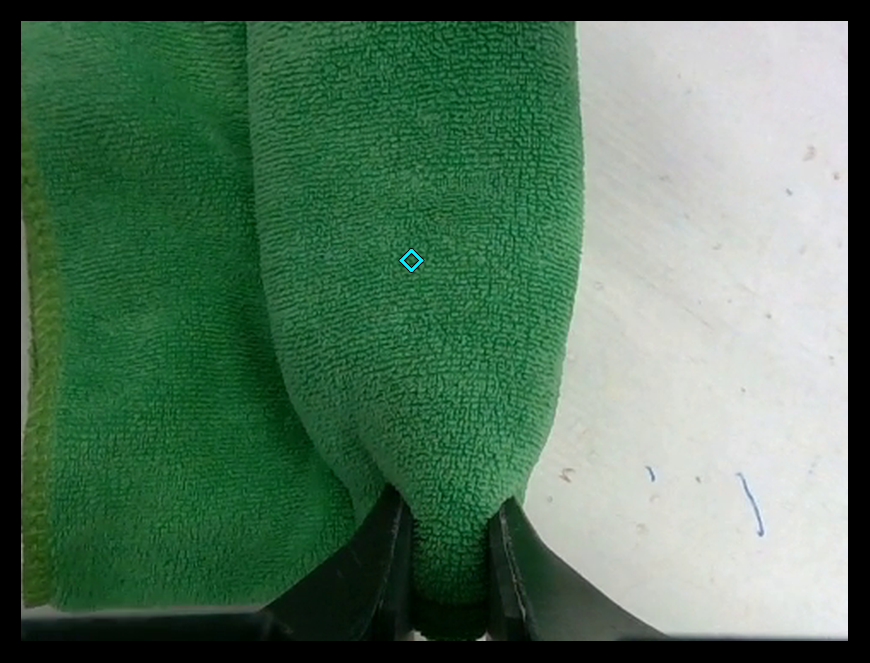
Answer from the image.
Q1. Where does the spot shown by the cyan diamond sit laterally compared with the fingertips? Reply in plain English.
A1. Best guess: 0.8 centimetres to the left.

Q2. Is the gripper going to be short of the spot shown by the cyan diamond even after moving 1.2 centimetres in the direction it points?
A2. Yes

